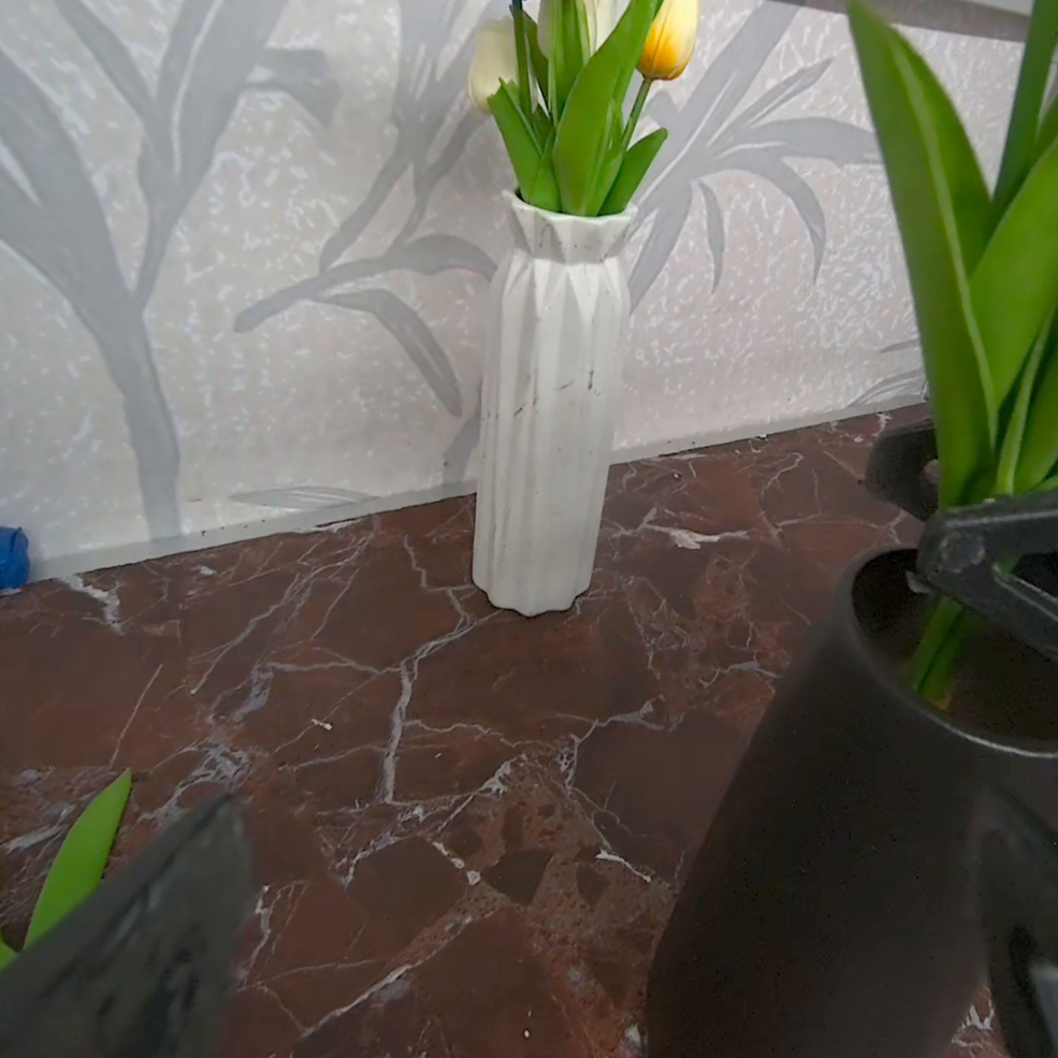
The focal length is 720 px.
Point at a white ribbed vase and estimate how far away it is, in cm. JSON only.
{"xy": [558, 288], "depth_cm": 37.0}
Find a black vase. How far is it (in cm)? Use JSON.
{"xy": [822, 942], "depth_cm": 19.3}
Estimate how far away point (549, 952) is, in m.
0.31
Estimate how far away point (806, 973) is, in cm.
19.8
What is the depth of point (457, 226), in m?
0.51
